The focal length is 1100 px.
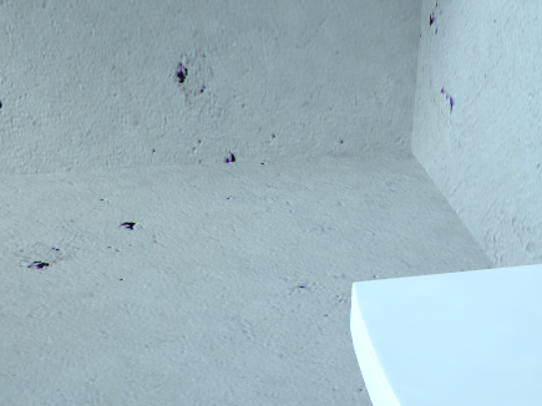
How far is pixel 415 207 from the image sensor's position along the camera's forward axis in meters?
2.01

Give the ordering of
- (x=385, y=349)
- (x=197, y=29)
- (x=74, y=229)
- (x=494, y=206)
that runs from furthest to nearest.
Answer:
(x=197, y=29) → (x=74, y=229) → (x=494, y=206) → (x=385, y=349)

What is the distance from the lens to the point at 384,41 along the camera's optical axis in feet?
6.95

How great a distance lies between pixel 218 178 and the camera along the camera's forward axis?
6.90ft

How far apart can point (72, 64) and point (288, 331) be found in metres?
0.70

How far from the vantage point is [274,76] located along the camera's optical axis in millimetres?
2111

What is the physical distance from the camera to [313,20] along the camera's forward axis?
207 centimetres

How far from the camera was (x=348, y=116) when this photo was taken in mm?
2176

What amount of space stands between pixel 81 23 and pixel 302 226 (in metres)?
0.53

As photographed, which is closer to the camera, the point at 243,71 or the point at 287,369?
the point at 287,369

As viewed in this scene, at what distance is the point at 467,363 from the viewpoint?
875 millimetres

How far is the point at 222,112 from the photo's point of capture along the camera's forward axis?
6.97 ft

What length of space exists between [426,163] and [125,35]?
24.2 inches

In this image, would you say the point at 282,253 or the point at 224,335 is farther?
the point at 282,253

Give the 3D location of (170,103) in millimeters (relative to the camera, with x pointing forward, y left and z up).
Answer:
(2099, 186, 185)

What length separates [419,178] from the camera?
2119mm

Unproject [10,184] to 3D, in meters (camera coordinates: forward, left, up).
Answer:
(2.07, 0.47, 0.03)

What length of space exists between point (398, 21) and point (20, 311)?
2.94ft

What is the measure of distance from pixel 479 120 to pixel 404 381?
1.06 m

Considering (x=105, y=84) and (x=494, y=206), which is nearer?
(x=494, y=206)

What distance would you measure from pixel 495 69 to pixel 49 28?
788mm

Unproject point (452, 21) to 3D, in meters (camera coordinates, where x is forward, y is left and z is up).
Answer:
(1.93, -0.32, 0.32)

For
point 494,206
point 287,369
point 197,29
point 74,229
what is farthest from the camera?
point 197,29
